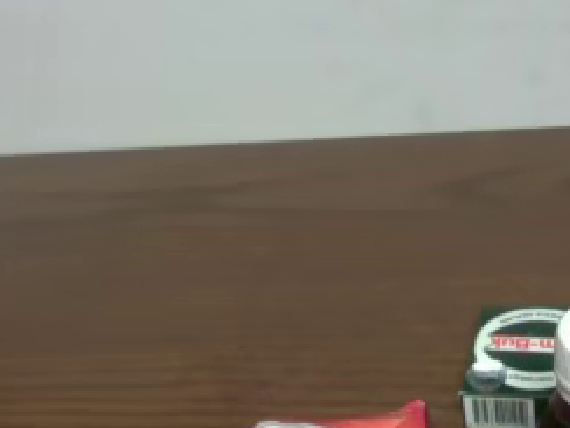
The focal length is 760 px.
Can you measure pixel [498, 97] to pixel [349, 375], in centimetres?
It comes to 30.5 centimetres.
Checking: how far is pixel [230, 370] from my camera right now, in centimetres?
Depth: 39.8 centimetres.
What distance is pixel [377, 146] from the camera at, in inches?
Its depth is about 24.0 inches.
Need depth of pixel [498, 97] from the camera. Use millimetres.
It's roughly 586 millimetres from the lens.
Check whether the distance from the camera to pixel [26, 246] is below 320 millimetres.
No
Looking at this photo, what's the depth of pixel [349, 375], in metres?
It's 0.374 metres away.
